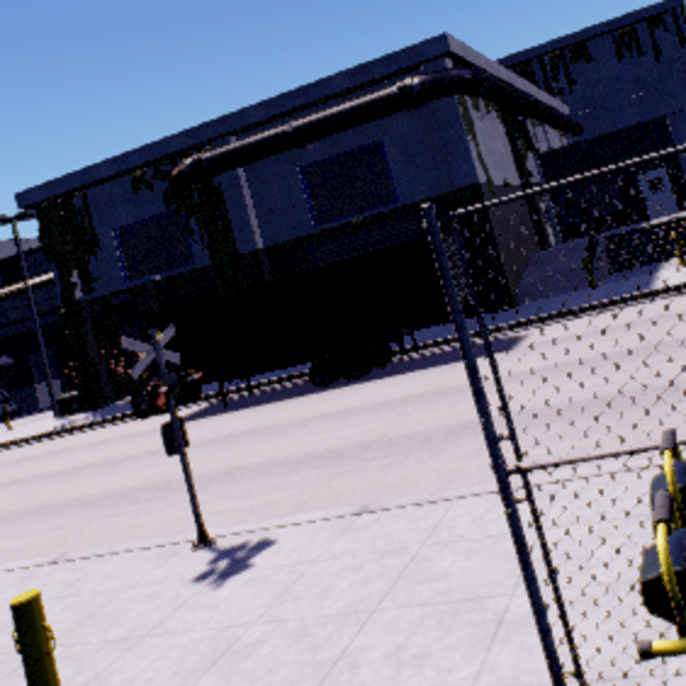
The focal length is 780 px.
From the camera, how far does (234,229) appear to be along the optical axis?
109 feet

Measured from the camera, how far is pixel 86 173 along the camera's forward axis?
35.3 meters

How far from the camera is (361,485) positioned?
1245 cm

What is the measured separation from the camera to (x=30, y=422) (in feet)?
146

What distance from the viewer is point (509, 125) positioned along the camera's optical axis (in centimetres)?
3714

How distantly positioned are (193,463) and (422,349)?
32.6 ft

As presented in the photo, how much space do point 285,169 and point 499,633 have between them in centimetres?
2806

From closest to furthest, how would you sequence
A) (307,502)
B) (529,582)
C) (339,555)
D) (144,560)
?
(529,582) < (339,555) < (144,560) < (307,502)

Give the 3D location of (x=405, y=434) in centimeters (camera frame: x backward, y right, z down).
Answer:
(-1498, 121, 154)

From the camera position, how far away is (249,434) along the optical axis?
2022 cm

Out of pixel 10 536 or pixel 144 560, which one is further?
pixel 10 536

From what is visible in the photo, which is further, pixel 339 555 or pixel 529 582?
pixel 339 555

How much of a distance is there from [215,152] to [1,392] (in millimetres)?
28658

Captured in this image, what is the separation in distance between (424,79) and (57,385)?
119ft

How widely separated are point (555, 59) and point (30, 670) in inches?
2226

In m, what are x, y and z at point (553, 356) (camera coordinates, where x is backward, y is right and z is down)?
(-18.36, 4.99, 0.20)

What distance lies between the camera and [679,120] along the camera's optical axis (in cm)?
3737

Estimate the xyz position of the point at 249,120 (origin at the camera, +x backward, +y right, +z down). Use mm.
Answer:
(-31361, -3819, -9292)

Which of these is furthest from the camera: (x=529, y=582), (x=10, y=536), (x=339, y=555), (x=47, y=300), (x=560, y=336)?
(x=47, y=300)

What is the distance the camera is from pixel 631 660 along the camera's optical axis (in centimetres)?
532

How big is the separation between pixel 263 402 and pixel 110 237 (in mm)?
15585

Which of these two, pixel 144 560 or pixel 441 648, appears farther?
pixel 144 560

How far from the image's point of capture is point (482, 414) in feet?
16.0
